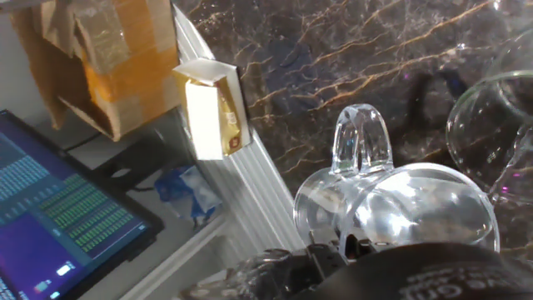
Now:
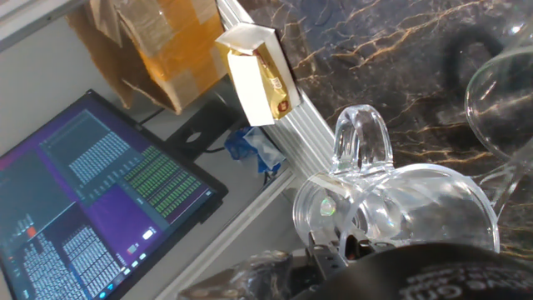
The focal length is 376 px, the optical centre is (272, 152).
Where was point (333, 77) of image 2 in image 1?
[290, 118]
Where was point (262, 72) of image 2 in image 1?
[220, 104]
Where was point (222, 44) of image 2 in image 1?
[180, 73]
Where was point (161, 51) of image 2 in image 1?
[113, 70]
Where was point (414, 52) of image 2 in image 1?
[373, 97]
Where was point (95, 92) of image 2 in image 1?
[11, 113]
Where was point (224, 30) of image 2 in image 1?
[179, 63]
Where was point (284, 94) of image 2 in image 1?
[237, 130]
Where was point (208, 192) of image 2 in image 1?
[141, 227]
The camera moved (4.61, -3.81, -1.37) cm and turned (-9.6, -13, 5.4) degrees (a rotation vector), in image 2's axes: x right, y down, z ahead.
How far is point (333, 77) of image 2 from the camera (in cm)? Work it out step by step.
Match in image 1: (290, 118)
Lens distortion: small
With the camera's turn undone = (290, 118) rotated by (9.6, 13, -5.4) degrees = (373, 44)
Parallax in x = 373 - 333 = 40 px
Pixels from centre = 373 - 272 = 101 px
Depth = (focal length * move right - pixels from centre * move ahead) / parallax = (376 * 4.61 - 101 * (-1.37)) / 40 = (1733.36 - (-138.37)) / 40 = 1871.73 / 40 = 46.8 cm
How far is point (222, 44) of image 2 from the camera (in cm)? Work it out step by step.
Match in image 1: (180, 73)
Lens distortion: small
With the camera's turn undone = (180, 73) rotated by (9.6, 13, -5.4) degrees = (255, 13)
Parallax in x = 255 - 222 = 33 px
Pixels from centre = 255 - 272 = -17 px
Depth = (focal length * move right - pixels from centre * move ahead) / parallax = (376 * 4.61 - (-17) * (-1.37)) / 33 = (1733.36 - 23.29) / 33 = 1710.07 / 33 = 51.8 cm
